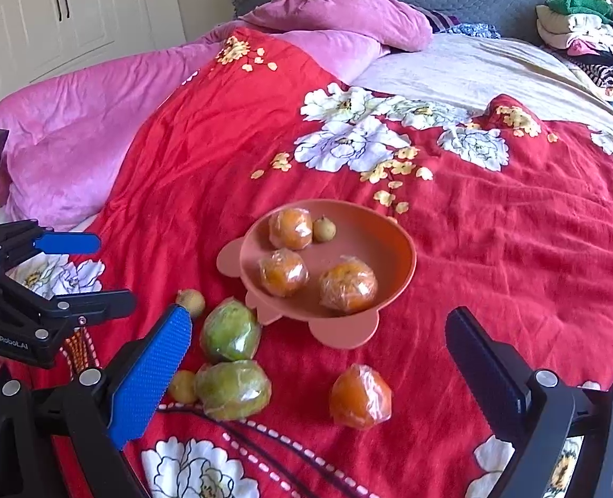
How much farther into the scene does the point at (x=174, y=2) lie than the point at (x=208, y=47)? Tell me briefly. It's 1531 millimeters deeper.
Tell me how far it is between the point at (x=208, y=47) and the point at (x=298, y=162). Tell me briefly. About 335 millimeters apart.
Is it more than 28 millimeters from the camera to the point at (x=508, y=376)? Yes
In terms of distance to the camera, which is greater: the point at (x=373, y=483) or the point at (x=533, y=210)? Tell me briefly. the point at (x=533, y=210)
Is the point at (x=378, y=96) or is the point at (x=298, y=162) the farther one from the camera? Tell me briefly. The point at (x=378, y=96) lies farther out.
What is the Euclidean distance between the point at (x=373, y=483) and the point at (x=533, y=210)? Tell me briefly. Looks like 287 millimeters.
